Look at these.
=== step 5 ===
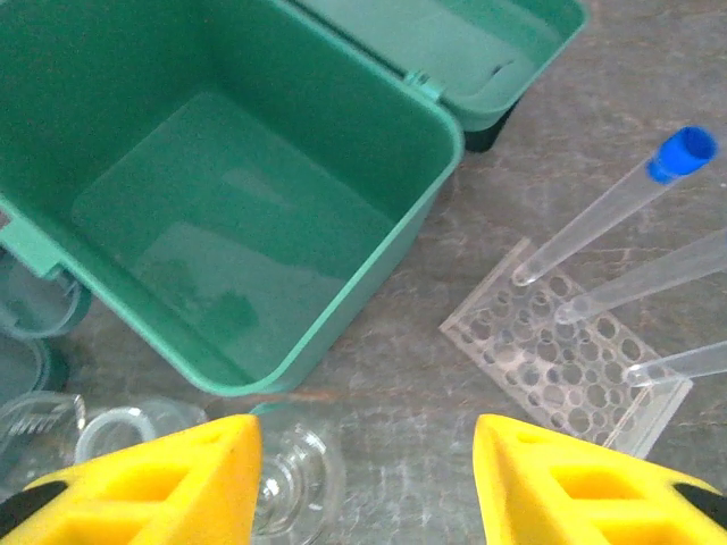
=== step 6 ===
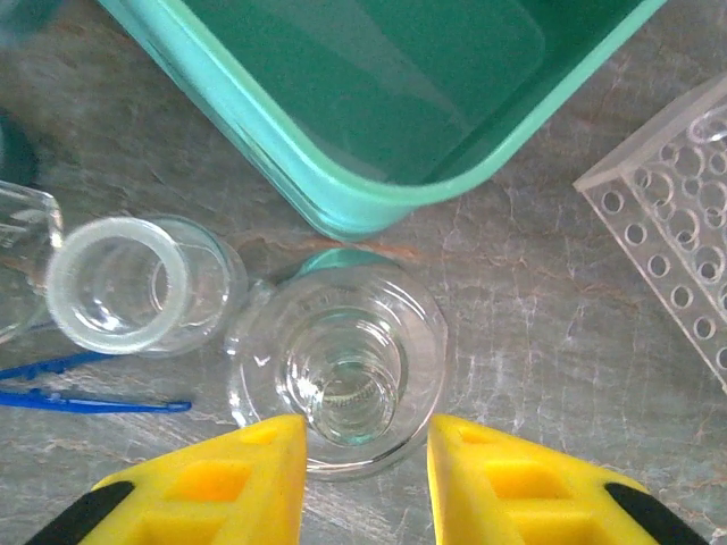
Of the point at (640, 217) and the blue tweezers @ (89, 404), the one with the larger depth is the point at (640, 217).
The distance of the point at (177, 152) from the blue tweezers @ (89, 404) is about 4.4 in.
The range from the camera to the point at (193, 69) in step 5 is 12.6 in.
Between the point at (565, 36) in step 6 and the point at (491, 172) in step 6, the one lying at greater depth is the point at (565, 36) in step 6.
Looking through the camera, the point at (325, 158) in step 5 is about 12.3 in away.
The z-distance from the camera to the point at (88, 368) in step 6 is 7.2 in.
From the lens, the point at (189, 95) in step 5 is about 13.2 in away.
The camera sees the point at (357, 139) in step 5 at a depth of 10.5 in.
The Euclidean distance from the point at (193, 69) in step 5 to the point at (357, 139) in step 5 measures 5.8 in.
